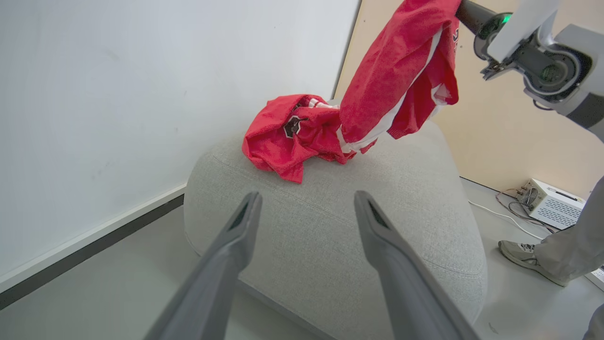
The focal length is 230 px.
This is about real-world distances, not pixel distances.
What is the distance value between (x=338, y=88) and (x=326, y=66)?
0.248 meters

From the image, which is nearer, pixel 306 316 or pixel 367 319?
pixel 367 319

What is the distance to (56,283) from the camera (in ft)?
1.495

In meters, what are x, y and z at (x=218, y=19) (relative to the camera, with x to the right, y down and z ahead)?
(-0.215, -0.417, 0.580)

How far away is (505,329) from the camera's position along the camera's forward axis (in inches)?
24.37

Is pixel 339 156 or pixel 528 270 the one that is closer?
pixel 339 156

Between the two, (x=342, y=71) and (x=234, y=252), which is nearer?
(x=234, y=252)

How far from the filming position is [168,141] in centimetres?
60.6

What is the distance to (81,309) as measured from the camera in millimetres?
432

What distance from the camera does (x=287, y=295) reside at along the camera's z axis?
41.6 centimetres

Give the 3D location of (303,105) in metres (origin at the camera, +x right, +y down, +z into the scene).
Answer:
(0.002, -0.136, 0.414)

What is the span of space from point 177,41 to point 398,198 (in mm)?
581

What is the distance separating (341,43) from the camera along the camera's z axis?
136.0 centimetres

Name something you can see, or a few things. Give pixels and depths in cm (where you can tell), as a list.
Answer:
- crumpled red garment (288, 136): 42.1 cm
- grey sofa seat (330, 226): 35.4 cm
- red numbered jersey (392, 80)

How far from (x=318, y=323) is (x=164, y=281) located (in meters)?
0.369

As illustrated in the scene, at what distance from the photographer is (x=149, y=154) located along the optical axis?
1.873 ft

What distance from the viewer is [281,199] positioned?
1.228 feet

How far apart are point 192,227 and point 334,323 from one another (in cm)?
32.4
